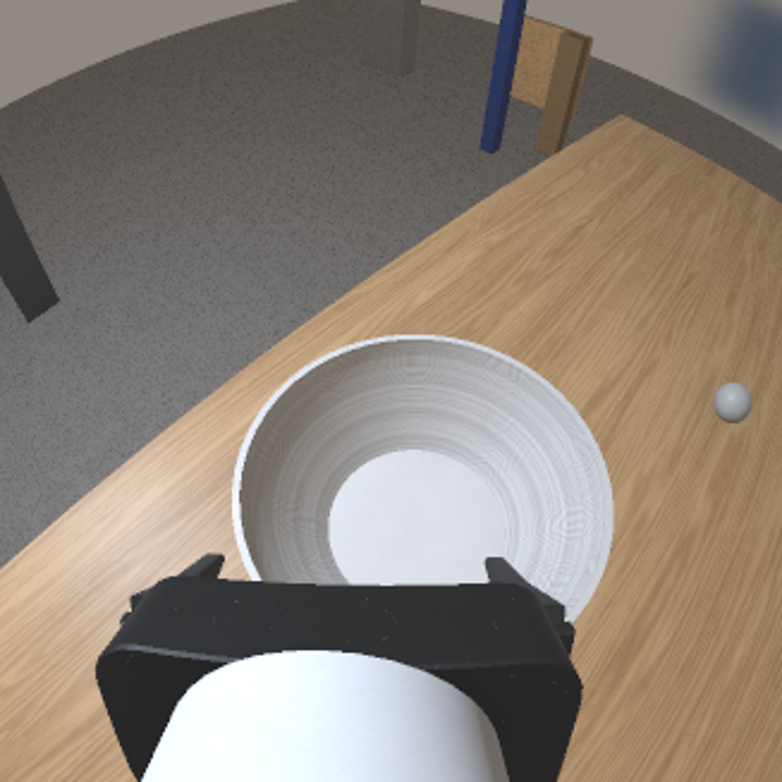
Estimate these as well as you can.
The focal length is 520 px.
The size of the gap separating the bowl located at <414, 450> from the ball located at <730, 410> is 7.8 in.
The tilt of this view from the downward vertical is 36°.
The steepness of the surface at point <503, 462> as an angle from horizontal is 50°.
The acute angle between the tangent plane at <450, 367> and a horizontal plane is 63°.
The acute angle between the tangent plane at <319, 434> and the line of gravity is 36°.
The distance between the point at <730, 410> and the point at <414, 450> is 11.8 in.
